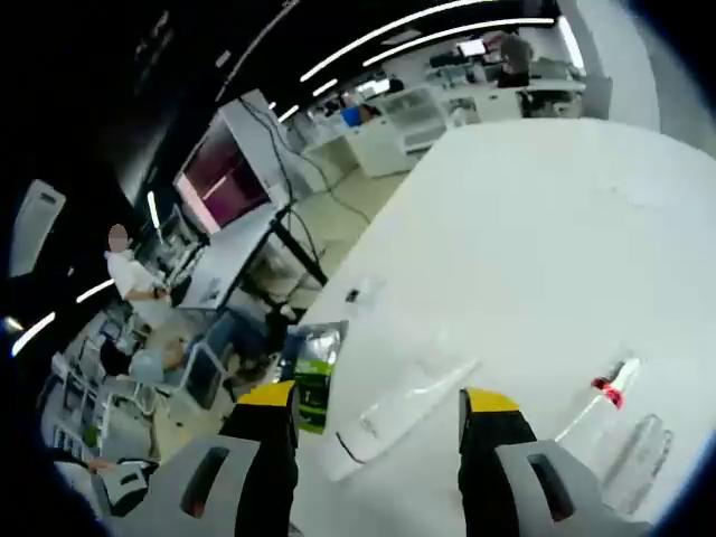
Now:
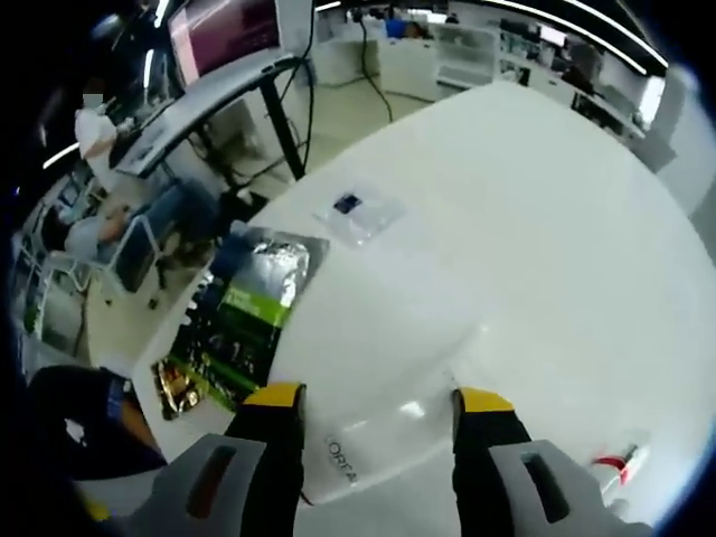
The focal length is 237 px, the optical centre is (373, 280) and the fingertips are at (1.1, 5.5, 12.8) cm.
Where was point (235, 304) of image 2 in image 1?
[301, 371]
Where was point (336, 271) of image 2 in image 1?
[355, 336]
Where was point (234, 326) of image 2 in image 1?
[303, 382]
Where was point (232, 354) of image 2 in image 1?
[305, 398]
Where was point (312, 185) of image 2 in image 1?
[334, 284]
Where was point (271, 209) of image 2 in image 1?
[310, 312]
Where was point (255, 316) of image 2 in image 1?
[314, 372]
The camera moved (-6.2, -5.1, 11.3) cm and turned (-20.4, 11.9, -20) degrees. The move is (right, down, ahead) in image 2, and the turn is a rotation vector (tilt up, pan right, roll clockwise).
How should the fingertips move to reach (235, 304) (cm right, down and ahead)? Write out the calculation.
Match in image 1: (301, 371)
Lens distortion: too large to triangulate
Depth by eye ≈ 17.5 cm
Right of the camera ≈ -11.6 cm
Down from the camera ≈ 2.1 cm
From the fingertips = (right, down, depth) - fingertips = (-11.6, 2.1, 17.5) - (1.1, 5.5, 12.8) = (-12.7, -3.4, 4.7) cm
Between the fingers? no
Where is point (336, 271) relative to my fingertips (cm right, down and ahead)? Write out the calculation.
Match in image 1: (355, 336)
Lens distortion: small
With the camera's turn undone = (355, 336) rotated by (20.4, -11.9, 20) degrees = (301, 234)
Parallax in y = 234 - 271 = -37 px
Pixels from centre = 234 - 280 = -46 px
Depth = (focal length * move down - pixels from centre * move ahead) / parallax = (237 * (-5.1) - (-46) * 11.3) / (-37) = (-1208.7 - (-519.8)) / (-37) = -688.9 / (-37) = 18.6 cm
Right of the camera = (x - centre x) * depth / focal length = (336 - 373) * 18.6 / 237 = -2.9 cm
Down from the camera = (y - centre y) * depth / focal length = (271 - 280) * 18.6 / 237 = -0.7 cm
From the fingertips = (right, down, depth) - fingertips = (-2.9, -0.7, 18.6) - (1.1, 5.5, 12.8) = (-4.0, -6.2, 5.8) cm
Between the fingers? no
